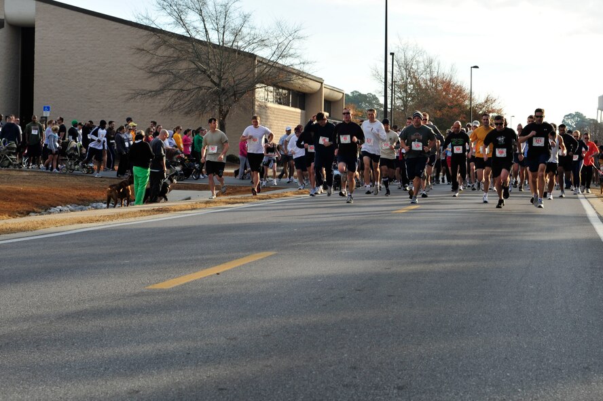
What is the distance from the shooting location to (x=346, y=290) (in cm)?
690

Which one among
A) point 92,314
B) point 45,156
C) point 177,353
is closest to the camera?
point 177,353

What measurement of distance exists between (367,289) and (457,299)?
754 mm

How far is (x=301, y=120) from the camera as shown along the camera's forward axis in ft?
193

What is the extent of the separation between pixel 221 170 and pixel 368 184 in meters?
4.62

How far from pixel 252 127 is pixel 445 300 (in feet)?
47.0

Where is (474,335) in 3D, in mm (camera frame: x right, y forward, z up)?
(1121, 5430, -873)

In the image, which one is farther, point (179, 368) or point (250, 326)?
point (250, 326)

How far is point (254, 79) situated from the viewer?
1689 inches

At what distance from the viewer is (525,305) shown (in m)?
6.48

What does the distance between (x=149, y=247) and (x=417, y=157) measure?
32.7 feet

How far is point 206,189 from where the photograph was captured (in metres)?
24.3

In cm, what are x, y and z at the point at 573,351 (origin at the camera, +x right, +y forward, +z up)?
(165, 510, -92)

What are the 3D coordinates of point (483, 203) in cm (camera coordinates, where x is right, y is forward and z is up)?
(400, 1853, -6)

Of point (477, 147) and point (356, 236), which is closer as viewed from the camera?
point (356, 236)

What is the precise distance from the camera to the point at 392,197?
66.5ft

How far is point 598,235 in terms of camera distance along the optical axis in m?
12.0

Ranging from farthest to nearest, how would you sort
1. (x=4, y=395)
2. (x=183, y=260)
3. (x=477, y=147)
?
(x=477, y=147) > (x=183, y=260) > (x=4, y=395)

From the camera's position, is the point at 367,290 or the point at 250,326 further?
the point at 367,290

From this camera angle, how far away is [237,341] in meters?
5.13

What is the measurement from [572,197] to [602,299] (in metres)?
17.3

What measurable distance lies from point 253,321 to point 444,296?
5.91ft

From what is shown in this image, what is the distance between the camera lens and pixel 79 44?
158ft
